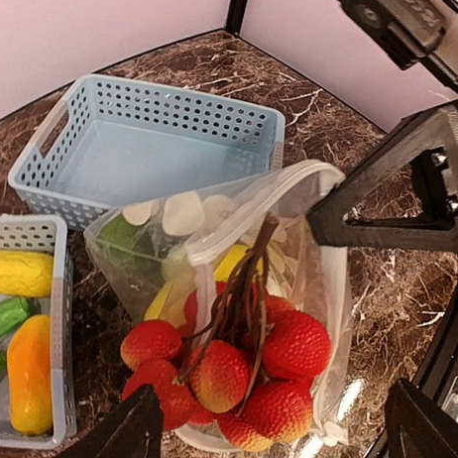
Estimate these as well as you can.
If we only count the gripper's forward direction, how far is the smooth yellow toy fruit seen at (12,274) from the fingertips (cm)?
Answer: 16.3 cm.
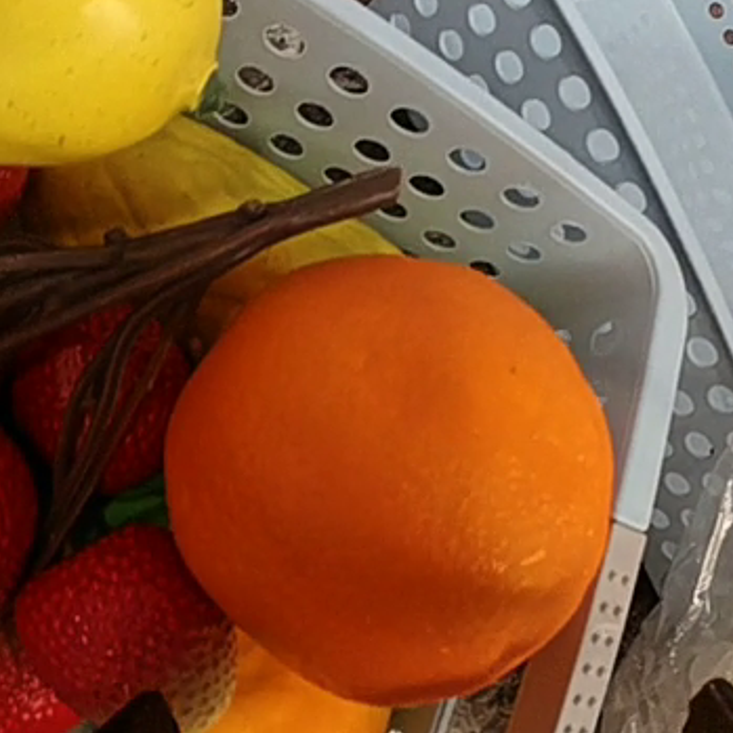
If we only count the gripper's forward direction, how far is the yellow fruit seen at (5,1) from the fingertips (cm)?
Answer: 1.0 cm.
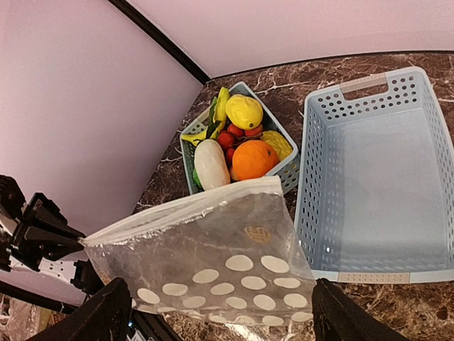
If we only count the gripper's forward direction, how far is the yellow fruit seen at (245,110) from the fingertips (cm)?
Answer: 37.2 cm.
